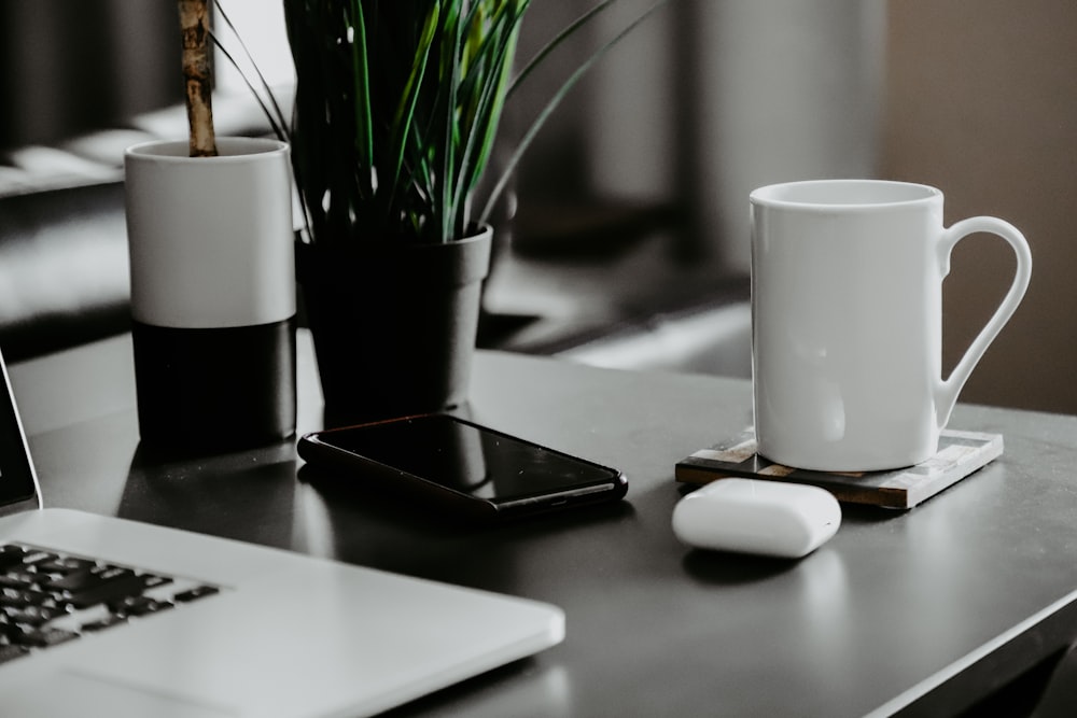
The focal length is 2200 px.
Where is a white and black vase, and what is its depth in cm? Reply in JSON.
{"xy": [211, 295], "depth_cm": 90.6}
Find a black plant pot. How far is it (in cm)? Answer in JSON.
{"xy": [393, 324], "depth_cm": 95.9}
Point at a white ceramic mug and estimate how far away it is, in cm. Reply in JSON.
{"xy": [858, 322], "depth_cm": 83.3}
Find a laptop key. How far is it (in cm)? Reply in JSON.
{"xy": [107, 591], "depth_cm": 72.4}
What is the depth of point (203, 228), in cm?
90.3
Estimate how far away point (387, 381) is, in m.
0.97
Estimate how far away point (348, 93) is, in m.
0.97
